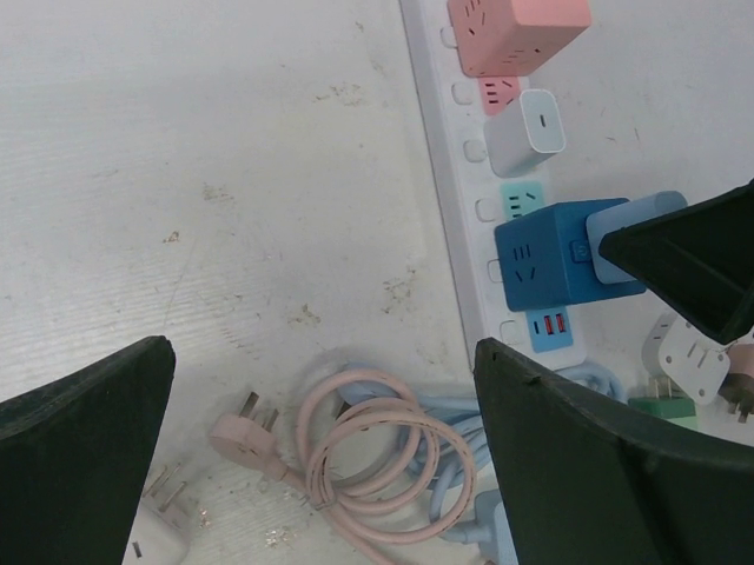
Starting a slow downward pan at the top of the picture, which would a viewer see before the other: the pink cube at pixel (513,32) or the white cube socket at pixel (523,132)? the pink cube
If you crop this photo a little at a time from the top edge, which of the white cube socket at pixel (523,132) or the pink cube at pixel (513,32) gets cut off first? the pink cube
